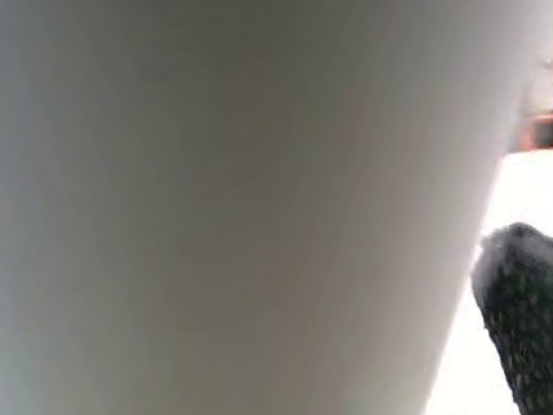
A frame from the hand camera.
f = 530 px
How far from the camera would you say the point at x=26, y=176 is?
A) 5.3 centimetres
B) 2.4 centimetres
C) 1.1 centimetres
A)

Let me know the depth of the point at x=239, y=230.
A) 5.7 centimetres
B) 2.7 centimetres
A)

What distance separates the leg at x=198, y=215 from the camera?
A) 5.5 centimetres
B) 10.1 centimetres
A)

